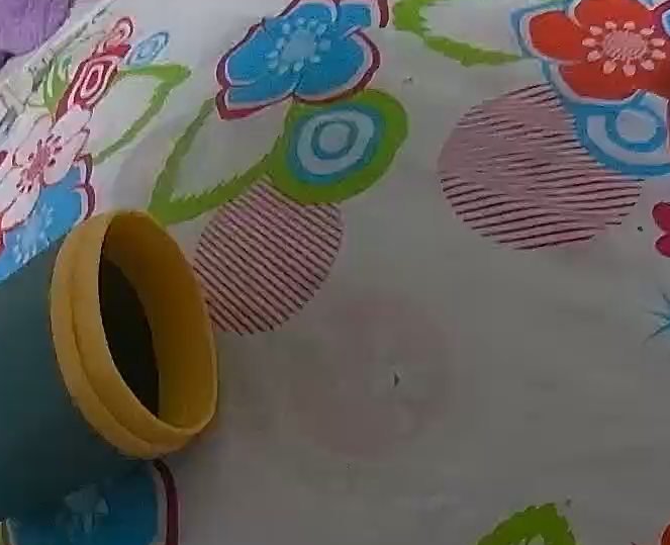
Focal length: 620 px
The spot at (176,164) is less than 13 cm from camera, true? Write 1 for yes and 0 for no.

0

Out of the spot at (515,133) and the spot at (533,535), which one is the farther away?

The spot at (515,133) is further away.

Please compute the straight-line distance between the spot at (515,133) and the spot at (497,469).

Around 10.4 cm, point to point.

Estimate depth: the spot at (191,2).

The spot at (191,2) sits about 31.9 cm away.

